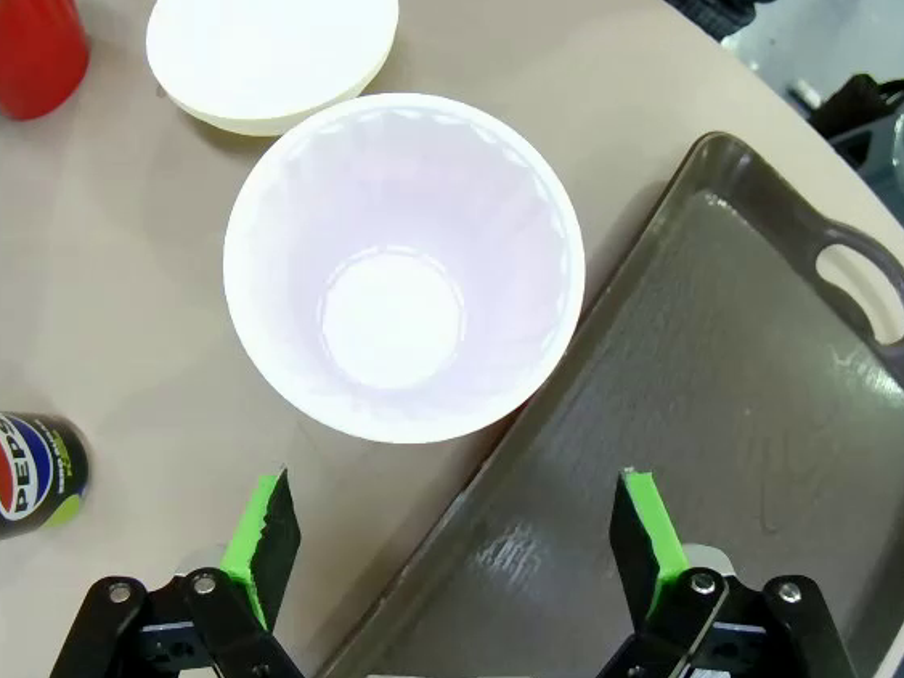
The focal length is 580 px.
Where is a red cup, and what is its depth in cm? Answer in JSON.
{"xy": [5, 36], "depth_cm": 17.3}
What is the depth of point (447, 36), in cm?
28.5
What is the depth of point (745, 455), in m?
0.265
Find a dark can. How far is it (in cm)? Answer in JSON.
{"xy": [5, 473], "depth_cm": 15.6}
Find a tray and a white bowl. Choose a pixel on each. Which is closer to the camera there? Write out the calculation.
Tray: at (721, 371), depth ~ 27.0 cm
White bowl: at (403, 253), depth ~ 24.5 cm
Depths: 24.5 < 27.0
Closer to the camera: white bowl
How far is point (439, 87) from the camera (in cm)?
27.9
